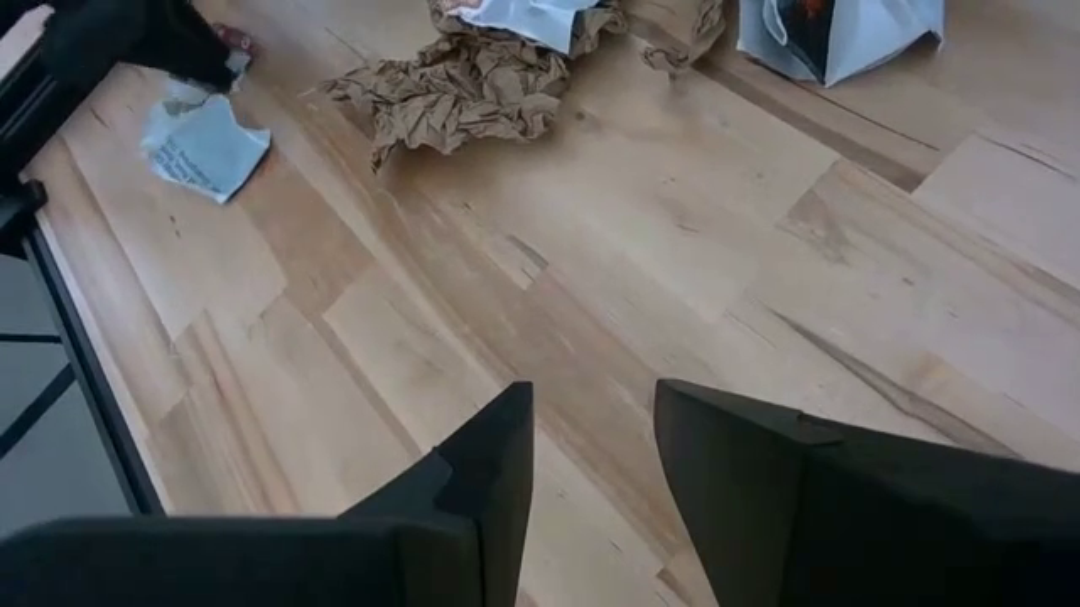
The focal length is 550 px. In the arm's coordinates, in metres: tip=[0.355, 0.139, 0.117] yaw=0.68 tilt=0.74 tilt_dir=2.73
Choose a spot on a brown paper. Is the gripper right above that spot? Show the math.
Brown paper: pixel (478, 90)
Where the gripper would land: (688, 432)
Offset right in the picture ~ -0.093 m
Offset up in the picture ~ 0.177 m
Picture right, in the arm's axes = (cos(yaw), sin(yaw)) = (cos(0.68), sin(0.68)) = (0.778, 0.629)
Picture up, in the arm's axes = (-sin(yaw), cos(yaw)) = (-0.629, 0.778)
Move = offset right * picture right + offset up * picture up = -0.093 * (0.778, 0.629) + 0.177 * (-0.629, 0.778) = (-0.184, 0.079) m
Target = tip + move = (0.355, 0.139) + (-0.184, 0.079) = (0.171, 0.218) m
Length of the move = sqrt((-0.184)**2 + 0.079**2) = 0.200 m
Lined up (within 0.02 m)? 0.200 >= 0.02, so no
